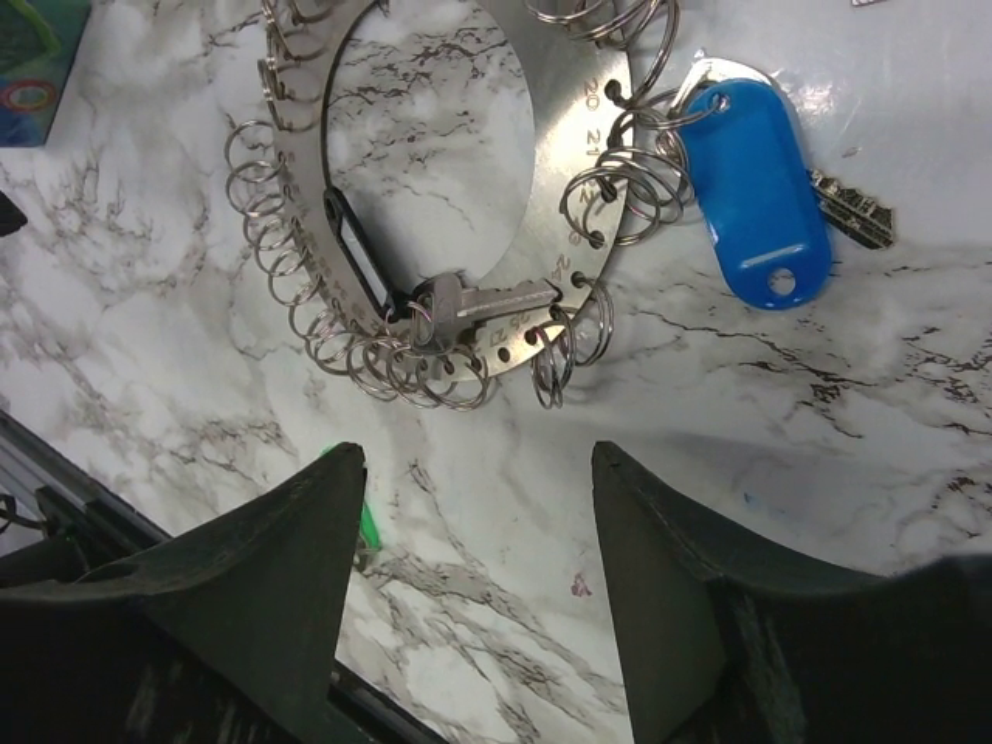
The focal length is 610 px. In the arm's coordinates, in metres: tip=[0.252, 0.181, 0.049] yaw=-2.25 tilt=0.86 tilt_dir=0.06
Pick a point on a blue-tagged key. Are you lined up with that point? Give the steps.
Blue-tagged key: pixel (749, 174)
Where the gripper would land if it went straight down: (556, 415)
Gap right in the image: about 0.050 m
Gap up in the image: about 0.065 m
Image right, in the arm's axes = (cos(yaw), sin(yaw)) = (cos(-2.25), sin(-2.25)) = (-0.628, -0.778)
Image up, in the arm's axes = (-sin(yaw), cos(yaw)) = (0.778, -0.628)
Move = gap right * image right + gap up * image up = 0.050 * (-0.628, -0.778) + 0.065 * (0.778, -0.628) = (0.019, -0.080) m
New position = tip + move = (0.252, 0.181) + (0.019, -0.080) = (0.271, 0.101) m
Distance to move = sqrt(0.019^2 + (-0.080)^2) = 0.082 m
Lined up (within 0.02 m)? 0.082 >= 0.02, so no
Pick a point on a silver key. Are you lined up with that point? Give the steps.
Silver key: pixel (459, 309)
Where the gripper would land if it went straight down: (556, 415)
Gap right in the image: about -0.030 m
Gap up in the image: about 0.029 m
Image right, in the arm's axes = (cos(yaw), sin(yaw)) = (cos(-2.25), sin(-2.25)) = (-0.628, -0.778)
Image up, in the arm's axes = (-sin(yaw), cos(yaw)) = (0.778, -0.628)
Move = gap right * image right + gap up * image up = -0.030 * (-0.628, -0.778) + 0.029 * (0.778, -0.628) = (0.041, 0.005) m
New position = tip + move = (0.252, 0.181) + (0.041, 0.005) = (0.293, 0.186) m
Distance to move = sqrt(0.041^2 + 0.005^2) = 0.041 m
Lined up (within 0.02 m)? 0.041 >= 0.02, so no
